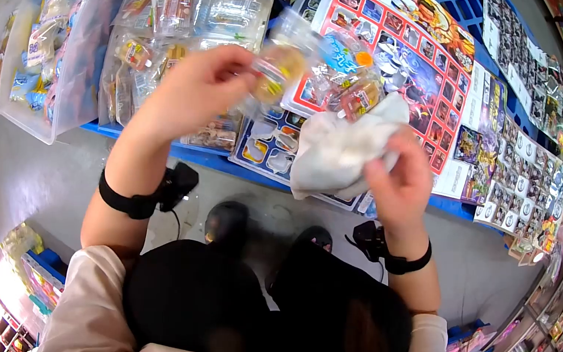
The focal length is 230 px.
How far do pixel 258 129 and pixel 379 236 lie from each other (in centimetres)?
24.3

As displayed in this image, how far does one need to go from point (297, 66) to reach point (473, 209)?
62.9 cm

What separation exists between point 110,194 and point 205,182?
36.5cm

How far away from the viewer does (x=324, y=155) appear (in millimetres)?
228

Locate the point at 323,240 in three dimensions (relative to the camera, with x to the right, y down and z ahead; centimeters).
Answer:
(10.4, 15.7, 53.8)

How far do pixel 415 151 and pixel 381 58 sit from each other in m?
0.209

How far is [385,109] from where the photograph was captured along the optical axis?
31.2 centimetres

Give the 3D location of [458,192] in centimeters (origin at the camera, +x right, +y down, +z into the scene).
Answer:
(43.9, 4.2, 43.4)

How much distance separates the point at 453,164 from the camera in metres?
0.413

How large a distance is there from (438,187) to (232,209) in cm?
47.8

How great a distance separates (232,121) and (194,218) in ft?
1.146

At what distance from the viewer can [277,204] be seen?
566mm

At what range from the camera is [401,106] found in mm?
310

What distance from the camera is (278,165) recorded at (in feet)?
1.242

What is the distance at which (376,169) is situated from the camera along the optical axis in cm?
18.1

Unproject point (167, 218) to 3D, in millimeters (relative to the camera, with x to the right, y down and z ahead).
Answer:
(-328, 124, 593)

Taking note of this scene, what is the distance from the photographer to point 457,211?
459 millimetres

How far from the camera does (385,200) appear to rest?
186 millimetres
